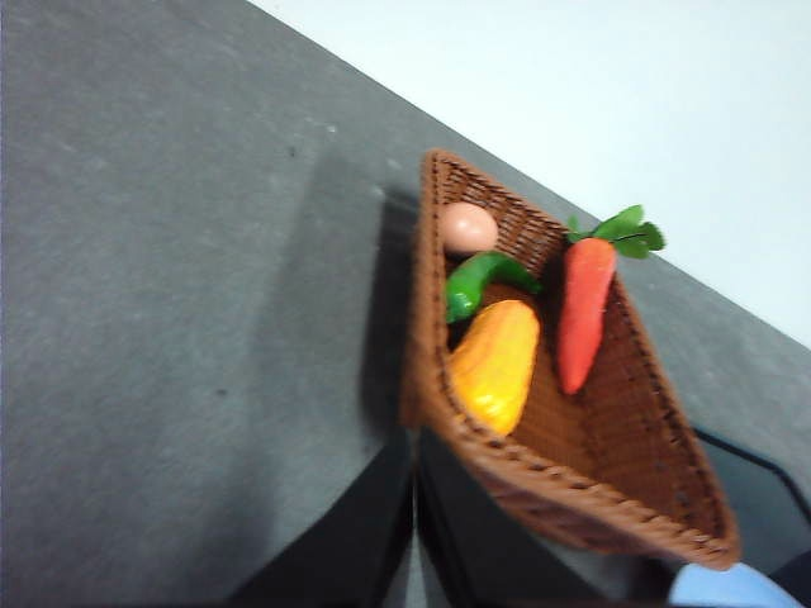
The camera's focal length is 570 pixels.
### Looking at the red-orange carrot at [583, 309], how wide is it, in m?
0.032 m.

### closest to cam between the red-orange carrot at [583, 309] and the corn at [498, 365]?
The corn.

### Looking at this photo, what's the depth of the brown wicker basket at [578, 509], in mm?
247 mm.

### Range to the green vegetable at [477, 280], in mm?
383 mm.

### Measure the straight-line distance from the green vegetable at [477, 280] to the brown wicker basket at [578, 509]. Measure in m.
0.173 m.

